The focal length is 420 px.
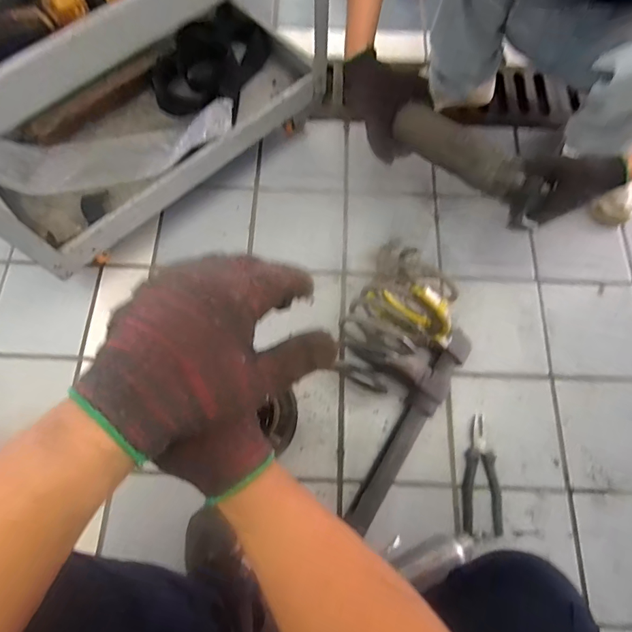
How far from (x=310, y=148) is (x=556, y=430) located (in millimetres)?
827

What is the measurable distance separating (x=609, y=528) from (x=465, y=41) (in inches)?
42.17

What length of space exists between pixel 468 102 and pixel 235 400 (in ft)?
3.585

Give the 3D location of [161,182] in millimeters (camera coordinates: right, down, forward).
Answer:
(-299, -258, 806)

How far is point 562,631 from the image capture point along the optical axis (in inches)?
15.93

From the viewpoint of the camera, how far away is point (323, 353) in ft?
0.869

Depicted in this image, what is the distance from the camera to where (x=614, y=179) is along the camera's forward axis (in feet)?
2.172

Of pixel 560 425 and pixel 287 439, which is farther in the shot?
pixel 560 425

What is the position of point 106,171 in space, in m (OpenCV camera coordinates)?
(-0.434, -0.300, 0.863)

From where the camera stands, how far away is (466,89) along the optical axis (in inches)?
40.67

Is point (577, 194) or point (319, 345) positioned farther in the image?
point (577, 194)

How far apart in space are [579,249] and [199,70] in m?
0.970

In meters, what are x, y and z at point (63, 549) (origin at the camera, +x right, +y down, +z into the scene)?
(-0.144, 0.133, 0.237)

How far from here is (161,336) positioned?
0.236 m

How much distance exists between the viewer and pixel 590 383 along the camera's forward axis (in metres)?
0.839

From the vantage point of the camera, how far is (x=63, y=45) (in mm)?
535

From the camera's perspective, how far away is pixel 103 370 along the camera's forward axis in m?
0.238

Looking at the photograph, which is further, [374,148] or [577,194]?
[374,148]

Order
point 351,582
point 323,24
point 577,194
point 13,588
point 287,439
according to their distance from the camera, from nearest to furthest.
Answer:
point 13,588 → point 351,582 → point 287,439 → point 577,194 → point 323,24

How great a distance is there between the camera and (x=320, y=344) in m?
0.267

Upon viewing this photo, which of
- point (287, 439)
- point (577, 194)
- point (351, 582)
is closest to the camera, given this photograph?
point (351, 582)

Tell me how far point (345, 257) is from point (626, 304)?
2.052 feet

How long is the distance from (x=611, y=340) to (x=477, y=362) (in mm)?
306
